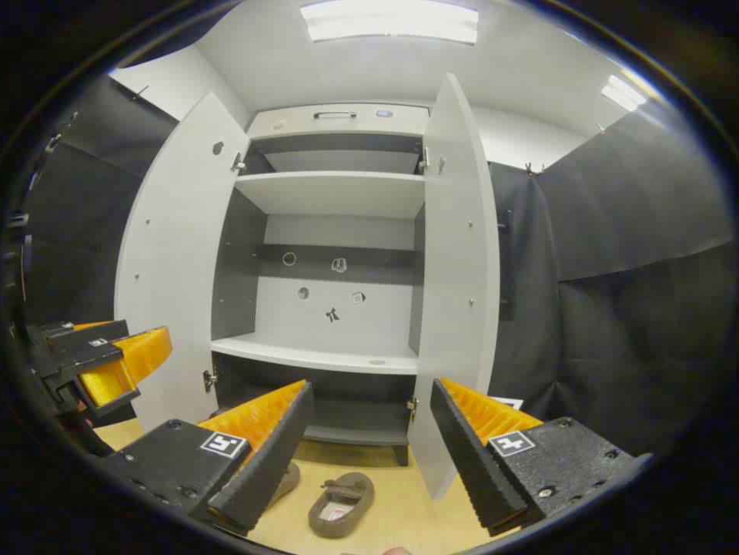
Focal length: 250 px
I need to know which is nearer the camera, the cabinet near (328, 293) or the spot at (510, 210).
cabinet near (328, 293)
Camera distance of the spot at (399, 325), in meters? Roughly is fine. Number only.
0.72
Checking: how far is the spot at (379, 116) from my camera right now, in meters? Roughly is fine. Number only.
0.57
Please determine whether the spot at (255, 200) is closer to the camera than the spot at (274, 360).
No.
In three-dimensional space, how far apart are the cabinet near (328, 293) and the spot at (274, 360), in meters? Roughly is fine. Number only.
0.34
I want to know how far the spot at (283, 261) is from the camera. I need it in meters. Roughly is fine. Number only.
0.76
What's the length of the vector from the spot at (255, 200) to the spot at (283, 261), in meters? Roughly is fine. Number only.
0.24
